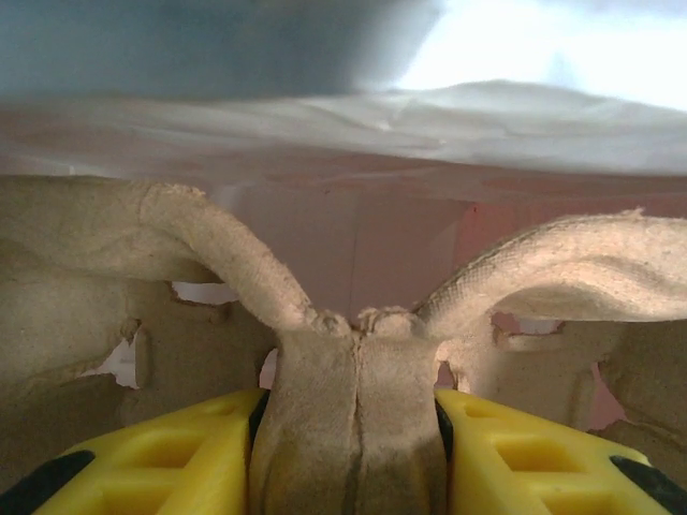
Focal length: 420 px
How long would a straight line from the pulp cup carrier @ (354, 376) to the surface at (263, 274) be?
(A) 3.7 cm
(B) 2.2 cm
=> B
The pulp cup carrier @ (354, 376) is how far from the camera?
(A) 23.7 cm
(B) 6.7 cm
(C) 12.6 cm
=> B
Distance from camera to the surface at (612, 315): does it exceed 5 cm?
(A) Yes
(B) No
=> A
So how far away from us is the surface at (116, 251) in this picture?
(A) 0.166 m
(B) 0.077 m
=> B
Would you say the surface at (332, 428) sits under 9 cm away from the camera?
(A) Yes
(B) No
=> A
